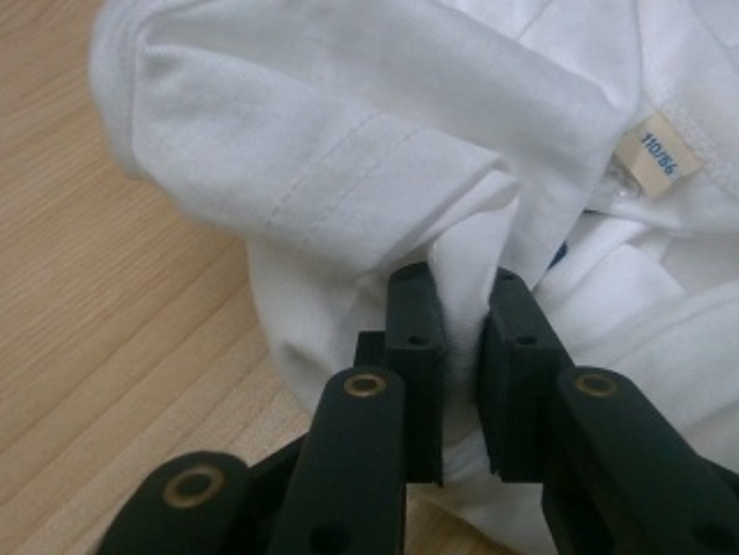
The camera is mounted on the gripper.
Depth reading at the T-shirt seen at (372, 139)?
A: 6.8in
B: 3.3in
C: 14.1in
B
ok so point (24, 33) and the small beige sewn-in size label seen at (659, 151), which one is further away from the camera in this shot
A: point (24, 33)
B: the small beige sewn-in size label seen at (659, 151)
A
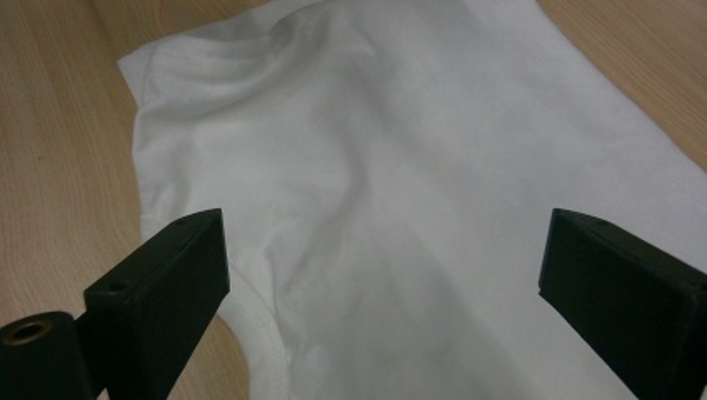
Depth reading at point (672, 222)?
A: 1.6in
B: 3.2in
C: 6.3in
C
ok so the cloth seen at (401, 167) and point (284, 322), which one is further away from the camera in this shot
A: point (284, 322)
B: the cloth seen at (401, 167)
B
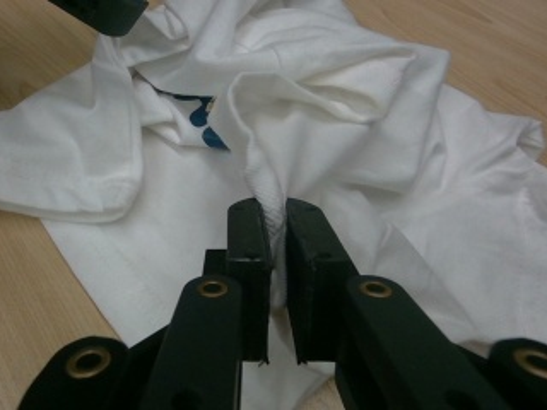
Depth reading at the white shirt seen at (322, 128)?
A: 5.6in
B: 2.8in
A
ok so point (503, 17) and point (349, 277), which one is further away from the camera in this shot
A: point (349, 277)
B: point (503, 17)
B
